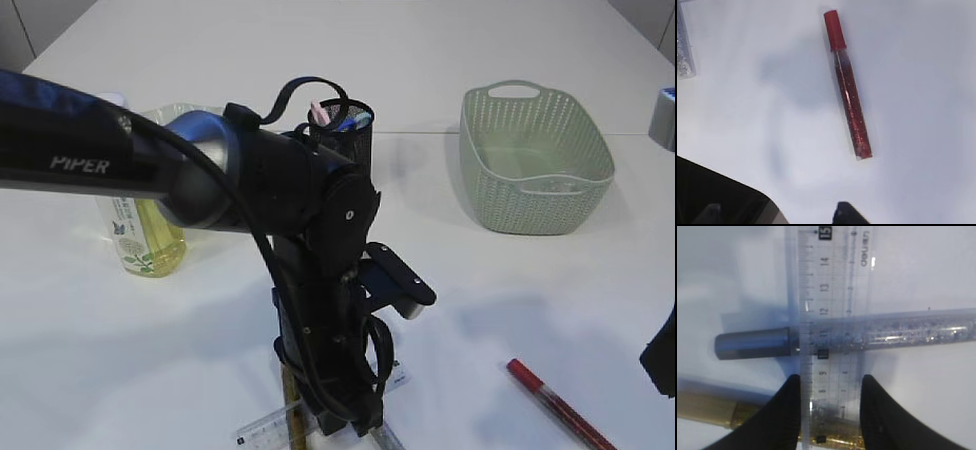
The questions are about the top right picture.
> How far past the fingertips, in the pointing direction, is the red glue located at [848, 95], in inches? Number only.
6.9
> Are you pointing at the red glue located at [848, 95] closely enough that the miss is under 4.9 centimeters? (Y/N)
N
